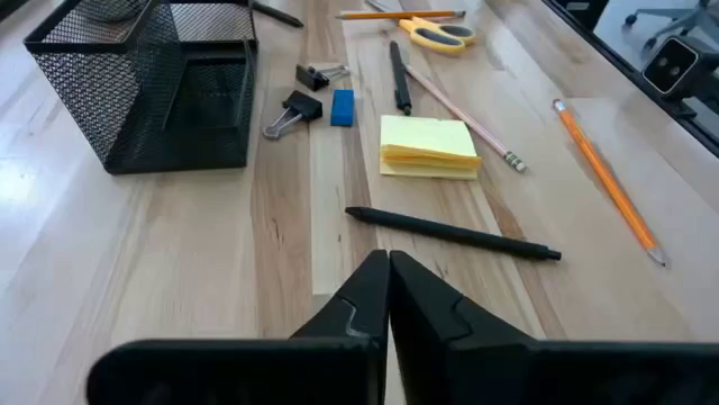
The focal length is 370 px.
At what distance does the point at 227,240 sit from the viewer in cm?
24.2

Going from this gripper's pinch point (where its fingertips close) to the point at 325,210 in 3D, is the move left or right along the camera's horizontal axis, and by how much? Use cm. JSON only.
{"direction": "left", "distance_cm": 3.7}

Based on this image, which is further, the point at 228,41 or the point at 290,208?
the point at 228,41

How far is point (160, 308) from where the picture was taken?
0.684 ft

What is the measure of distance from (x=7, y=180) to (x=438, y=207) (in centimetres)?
32.1

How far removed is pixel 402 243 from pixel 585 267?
122 millimetres

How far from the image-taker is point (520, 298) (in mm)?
222

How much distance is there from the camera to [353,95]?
361mm

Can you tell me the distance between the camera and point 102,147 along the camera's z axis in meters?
0.254

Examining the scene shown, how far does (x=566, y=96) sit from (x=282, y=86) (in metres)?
0.296

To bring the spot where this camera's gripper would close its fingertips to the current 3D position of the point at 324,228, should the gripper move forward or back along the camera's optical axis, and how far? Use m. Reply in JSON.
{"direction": "forward", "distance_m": 0.142}

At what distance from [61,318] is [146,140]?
0.422 ft

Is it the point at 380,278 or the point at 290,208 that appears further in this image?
the point at 290,208

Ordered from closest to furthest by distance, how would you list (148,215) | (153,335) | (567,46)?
(153,335) → (148,215) → (567,46)

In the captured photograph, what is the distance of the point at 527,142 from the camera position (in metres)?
0.324

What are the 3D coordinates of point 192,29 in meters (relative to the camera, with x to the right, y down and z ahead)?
(-0.189, -0.196, 0.402)

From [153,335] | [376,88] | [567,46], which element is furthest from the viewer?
[567,46]

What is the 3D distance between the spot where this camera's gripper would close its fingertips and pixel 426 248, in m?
0.139

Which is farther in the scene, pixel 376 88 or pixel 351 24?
pixel 351 24

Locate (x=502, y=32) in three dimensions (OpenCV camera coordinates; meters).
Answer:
(0.186, -0.230, 0.478)

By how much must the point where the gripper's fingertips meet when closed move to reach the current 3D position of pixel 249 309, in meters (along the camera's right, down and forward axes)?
(-0.075, 0.041, 0.101)

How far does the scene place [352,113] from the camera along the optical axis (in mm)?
329

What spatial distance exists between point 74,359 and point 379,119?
0.274 m

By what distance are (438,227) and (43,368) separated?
235 mm

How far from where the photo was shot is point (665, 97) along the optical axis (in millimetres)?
375

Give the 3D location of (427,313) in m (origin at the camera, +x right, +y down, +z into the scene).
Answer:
(0.012, 0.020, 0.067)

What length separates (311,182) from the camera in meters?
0.280
